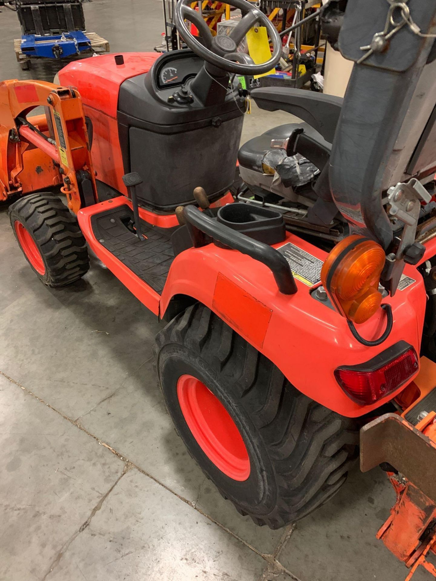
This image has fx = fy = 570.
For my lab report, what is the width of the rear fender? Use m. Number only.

0.34

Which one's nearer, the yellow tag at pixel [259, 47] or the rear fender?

rear fender

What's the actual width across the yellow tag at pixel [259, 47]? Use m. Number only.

0.08

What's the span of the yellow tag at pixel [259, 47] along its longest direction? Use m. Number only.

0.20

